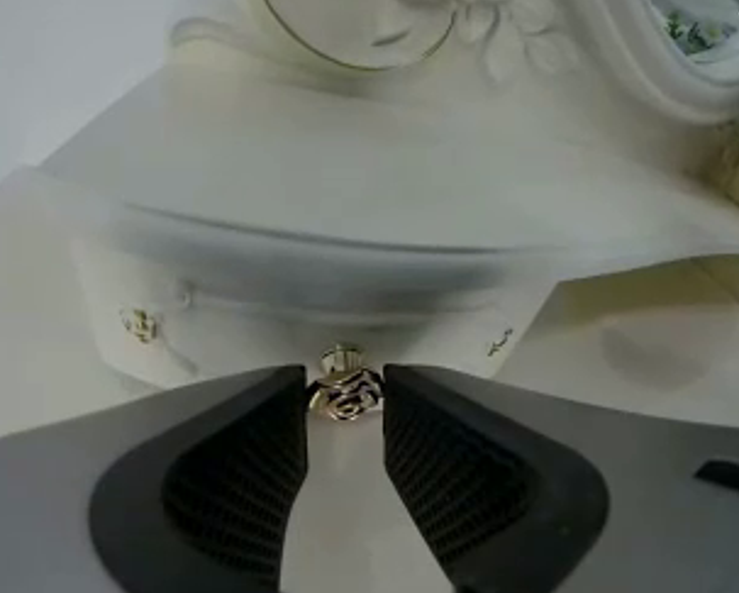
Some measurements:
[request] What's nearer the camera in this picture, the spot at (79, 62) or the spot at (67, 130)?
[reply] Looks like the spot at (79, 62).
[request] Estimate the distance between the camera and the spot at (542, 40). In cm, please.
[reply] Somewhere near 17.2 cm.
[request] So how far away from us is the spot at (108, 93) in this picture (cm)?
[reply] I'd say 16.9 cm.
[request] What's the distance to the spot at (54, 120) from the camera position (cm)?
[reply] About 17.2 cm.
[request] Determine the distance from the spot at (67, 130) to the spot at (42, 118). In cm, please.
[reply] Roughly 2.0 cm.
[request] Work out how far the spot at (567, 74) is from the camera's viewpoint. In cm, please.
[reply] 19.1 cm from the camera.
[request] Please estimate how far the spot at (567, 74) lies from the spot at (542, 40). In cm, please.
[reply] approx 3.3 cm
